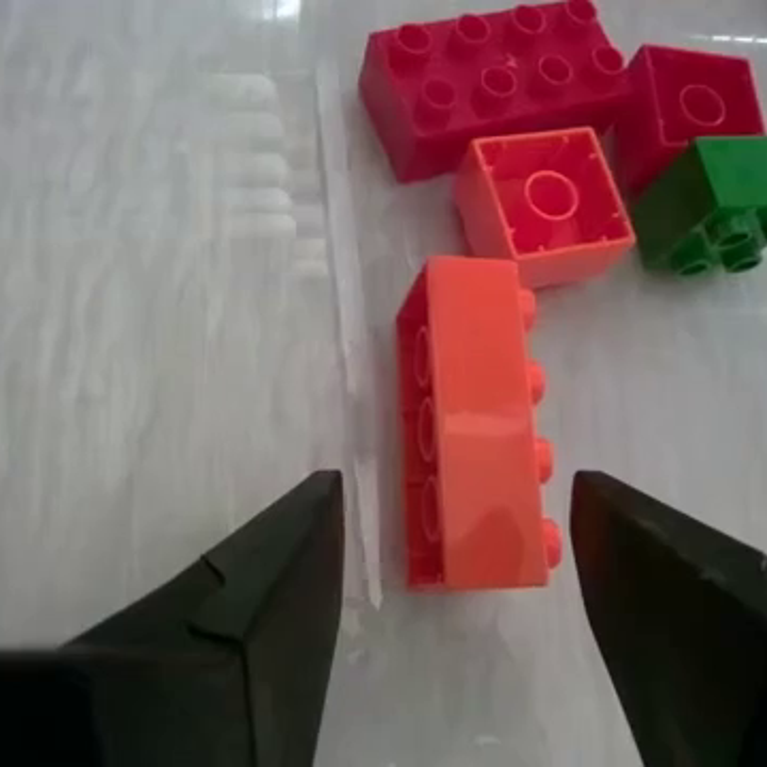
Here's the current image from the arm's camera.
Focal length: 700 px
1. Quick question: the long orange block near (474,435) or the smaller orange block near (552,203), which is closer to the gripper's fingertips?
the long orange block
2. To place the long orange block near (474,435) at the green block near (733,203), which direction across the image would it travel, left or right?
right
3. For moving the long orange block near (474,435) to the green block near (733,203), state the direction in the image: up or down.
up
